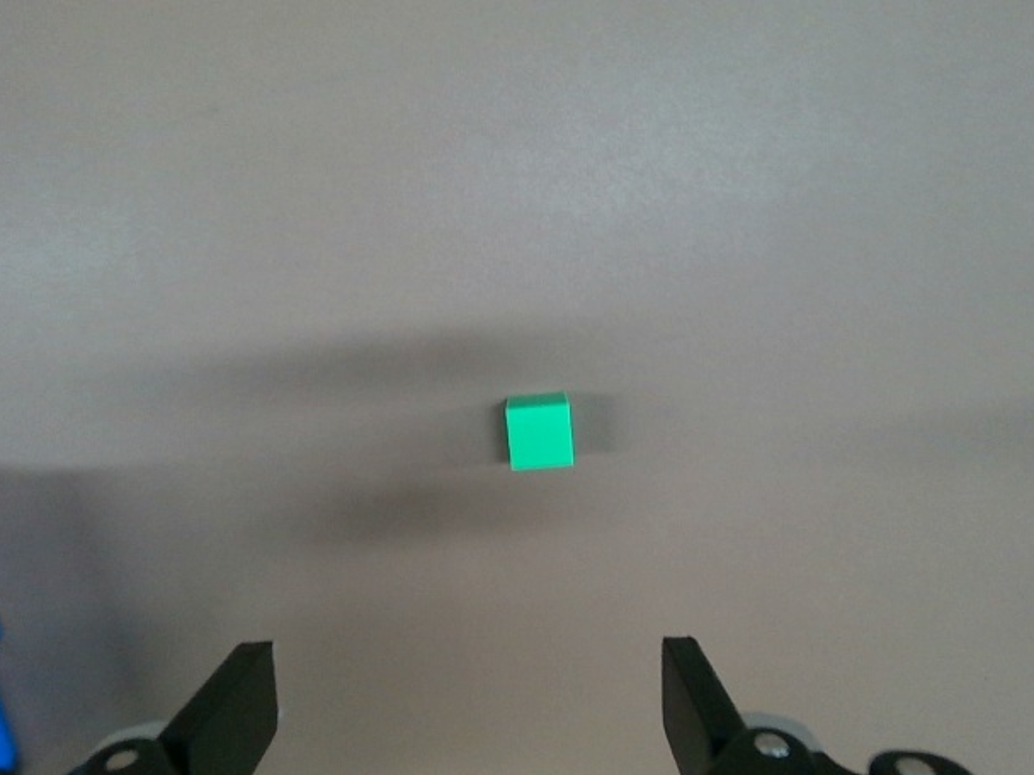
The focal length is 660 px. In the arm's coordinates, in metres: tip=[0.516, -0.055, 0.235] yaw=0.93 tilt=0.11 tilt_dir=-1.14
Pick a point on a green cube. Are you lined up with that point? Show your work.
Green cube: at (536, 417)
Where the gripper would land: (510, 433)
Offset right in the image ≈ 0.015 m
Offset up in the image ≈ 0.010 m
Image right, in the arm's axes = (cos(yaw), sin(yaw)) = (cos(0.93), sin(0.93)) = (0.598, 0.802)
Image up, in the arm's axes = (-sin(yaw), cos(yaw)) = (-0.802, 0.598)
Move = offset right × image right + offset up × image up = 0.015 × (0.598, 0.802) + 0.010 × (-0.802, 0.598) = (0.001, 0.018) m
Goal = tip + move = (0.516, -0.055) + (0.001, 0.018) = (0.517, -0.037) m
Distance to move = √(0.001² + 0.018²) = 0.018 m
Lined up (within 0.02 m)? 0.018 < 0.02, so yes
